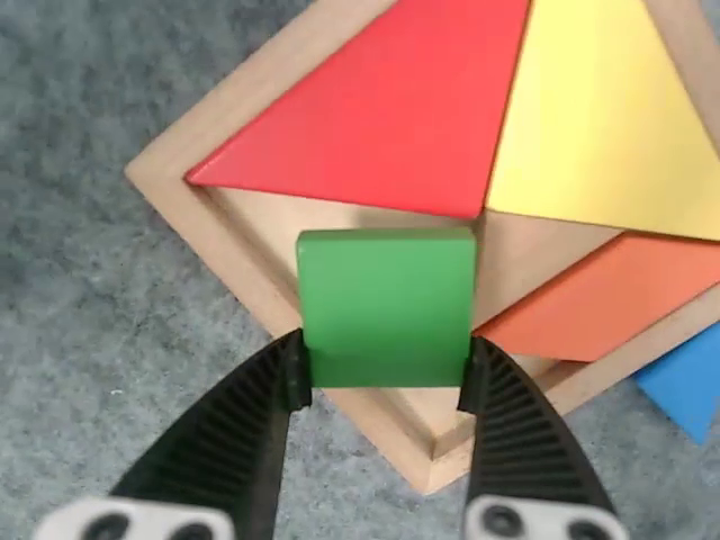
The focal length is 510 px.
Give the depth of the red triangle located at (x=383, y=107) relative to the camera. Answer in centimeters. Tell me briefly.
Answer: About 11.4 centimetres from the camera.
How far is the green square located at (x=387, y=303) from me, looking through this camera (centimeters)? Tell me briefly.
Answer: Somewhere near 11.1 centimetres.
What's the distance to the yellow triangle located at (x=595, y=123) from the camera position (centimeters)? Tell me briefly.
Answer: Depth: 11.5 centimetres.
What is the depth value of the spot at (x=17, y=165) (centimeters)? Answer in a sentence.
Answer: It's roughly 12.3 centimetres from the lens.
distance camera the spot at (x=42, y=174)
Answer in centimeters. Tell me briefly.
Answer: Looks like 12.4 centimetres.
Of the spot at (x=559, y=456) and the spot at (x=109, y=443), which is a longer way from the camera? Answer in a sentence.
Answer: The spot at (x=109, y=443) is further.
